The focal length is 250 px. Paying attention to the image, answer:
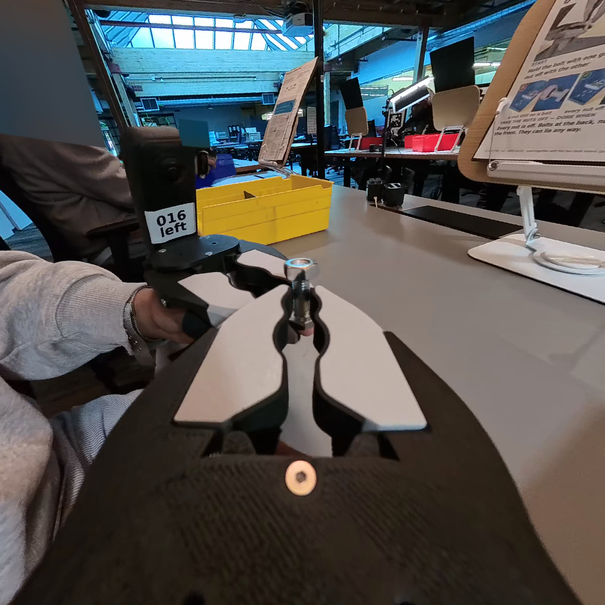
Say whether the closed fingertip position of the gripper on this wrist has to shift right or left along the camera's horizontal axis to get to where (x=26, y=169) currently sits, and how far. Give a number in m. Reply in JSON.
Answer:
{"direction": "left", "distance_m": 0.770}

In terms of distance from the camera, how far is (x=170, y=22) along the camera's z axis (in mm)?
4995

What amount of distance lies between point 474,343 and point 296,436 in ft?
0.679

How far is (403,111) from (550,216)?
1635mm

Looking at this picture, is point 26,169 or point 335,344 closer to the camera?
point 335,344

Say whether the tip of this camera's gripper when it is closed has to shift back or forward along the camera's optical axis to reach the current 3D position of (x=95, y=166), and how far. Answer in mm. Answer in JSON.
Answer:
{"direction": "forward", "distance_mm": 642}

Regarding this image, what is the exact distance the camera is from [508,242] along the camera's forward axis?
461 mm

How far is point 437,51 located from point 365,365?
7.570 ft

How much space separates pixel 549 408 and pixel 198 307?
0.908 ft

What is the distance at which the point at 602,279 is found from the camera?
1.118 feet

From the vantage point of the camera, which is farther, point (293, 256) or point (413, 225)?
point (413, 225)

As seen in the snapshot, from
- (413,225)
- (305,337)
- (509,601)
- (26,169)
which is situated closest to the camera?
(509,601)

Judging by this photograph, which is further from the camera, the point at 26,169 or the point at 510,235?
the point at 26,169

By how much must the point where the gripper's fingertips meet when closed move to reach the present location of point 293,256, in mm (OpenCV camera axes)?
(-17, -83, 348)

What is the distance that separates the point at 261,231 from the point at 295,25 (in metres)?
6.587

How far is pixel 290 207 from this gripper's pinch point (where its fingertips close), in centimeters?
42.4

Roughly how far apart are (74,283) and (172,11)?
6.651 meters

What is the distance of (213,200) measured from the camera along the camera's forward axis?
0.638m

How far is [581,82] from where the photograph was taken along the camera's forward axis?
285mm

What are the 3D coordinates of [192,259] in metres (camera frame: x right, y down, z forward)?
(-0.084, -0.033, 0.193)

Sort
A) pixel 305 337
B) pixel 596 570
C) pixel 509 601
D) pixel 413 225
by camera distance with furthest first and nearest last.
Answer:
1. pixel 413 225
2. pixel 305 337
3. pixel 596 570
4. pixel 509 601

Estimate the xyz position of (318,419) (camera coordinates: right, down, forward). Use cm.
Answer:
(0.5, 3.6, 7.8)

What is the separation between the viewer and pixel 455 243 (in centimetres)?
48.6

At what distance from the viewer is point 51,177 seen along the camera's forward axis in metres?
0.738

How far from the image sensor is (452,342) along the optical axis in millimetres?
271

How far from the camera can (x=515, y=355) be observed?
0.250m

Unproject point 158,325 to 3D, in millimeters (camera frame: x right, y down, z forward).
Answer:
(-133, 21, 235)
